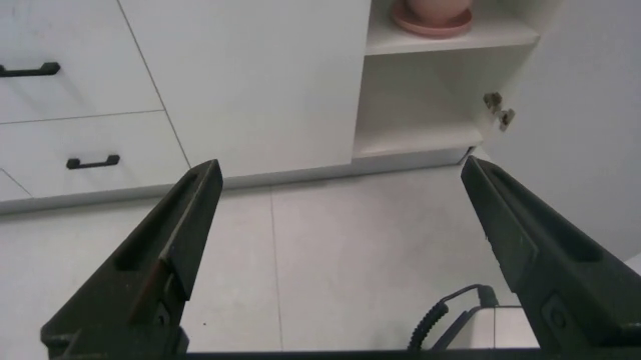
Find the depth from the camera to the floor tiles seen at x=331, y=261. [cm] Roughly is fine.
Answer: Approximately 78 centimeters.
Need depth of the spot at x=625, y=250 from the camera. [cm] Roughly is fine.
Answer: It's roughly 60 centimeters from the lens.
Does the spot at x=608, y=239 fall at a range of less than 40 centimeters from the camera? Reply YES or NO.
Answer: NO
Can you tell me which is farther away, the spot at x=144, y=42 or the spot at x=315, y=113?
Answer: The spot at x=315, y=113 is more distant.
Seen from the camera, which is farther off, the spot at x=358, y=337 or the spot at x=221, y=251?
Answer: The spot at x=221, y=251 sits farther back.
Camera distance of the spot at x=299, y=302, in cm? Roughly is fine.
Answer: Estimated at 72 centimeters.
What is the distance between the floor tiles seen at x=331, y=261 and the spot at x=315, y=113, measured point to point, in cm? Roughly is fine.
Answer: Estimated: 35 centimeters.
